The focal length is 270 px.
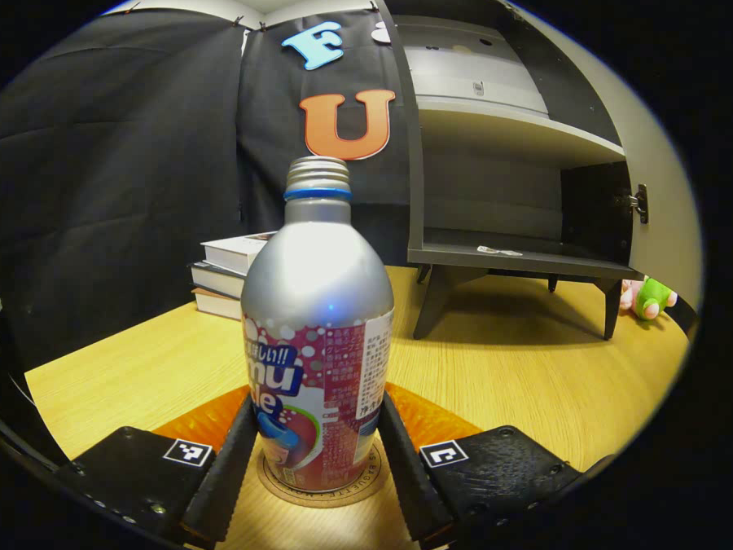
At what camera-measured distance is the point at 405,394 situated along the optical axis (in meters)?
0.120

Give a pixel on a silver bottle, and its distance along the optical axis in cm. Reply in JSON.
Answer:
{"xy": [317, 338], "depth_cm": 7.7}

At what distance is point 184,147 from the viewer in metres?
0.549

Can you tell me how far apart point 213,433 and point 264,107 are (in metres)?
0.989

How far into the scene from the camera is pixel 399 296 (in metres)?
0.499

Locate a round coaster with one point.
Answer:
(323, 488)

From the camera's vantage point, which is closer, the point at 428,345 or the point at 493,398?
the point at 493,398

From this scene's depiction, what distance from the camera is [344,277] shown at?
0.282 feet

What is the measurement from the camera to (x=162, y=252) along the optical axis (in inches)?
22.50

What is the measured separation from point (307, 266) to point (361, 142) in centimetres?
72.3

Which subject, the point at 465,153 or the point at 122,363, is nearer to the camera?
the point at 122,363

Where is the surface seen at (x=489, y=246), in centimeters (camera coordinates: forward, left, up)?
(37.1, -19.2, 4.9)

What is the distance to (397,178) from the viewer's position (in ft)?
2.196

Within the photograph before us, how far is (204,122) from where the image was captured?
1.892 feet

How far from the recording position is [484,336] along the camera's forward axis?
0.340 metres

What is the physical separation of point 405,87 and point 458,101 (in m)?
0.336

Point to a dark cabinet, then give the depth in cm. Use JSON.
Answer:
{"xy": [498, 182], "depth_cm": 45.3}

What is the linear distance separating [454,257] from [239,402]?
0.270m

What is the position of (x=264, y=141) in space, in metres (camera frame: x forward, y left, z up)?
(0.706, 0.319, 0.506)

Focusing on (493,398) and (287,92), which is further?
(287,92)

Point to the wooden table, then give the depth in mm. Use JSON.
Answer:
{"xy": [522, 370], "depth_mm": 255}
